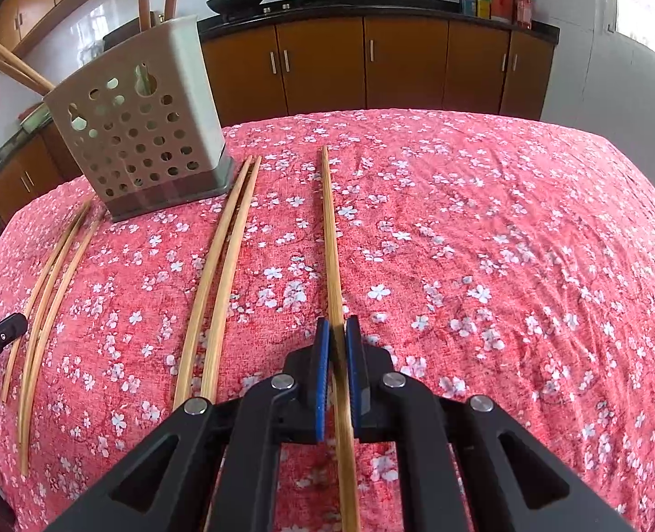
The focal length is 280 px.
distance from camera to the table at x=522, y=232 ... 0.155 meters.
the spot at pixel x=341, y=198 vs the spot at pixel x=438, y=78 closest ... The spot at pixel x=341, y=198.
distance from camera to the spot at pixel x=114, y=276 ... 0.164 meters.
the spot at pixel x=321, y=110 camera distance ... 1.189 meters.
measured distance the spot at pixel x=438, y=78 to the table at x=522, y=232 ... 1.341 meters.
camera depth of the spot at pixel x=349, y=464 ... 0.090 meters.
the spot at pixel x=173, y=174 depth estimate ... 0.188 meters.
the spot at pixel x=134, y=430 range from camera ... 0.099 meters.
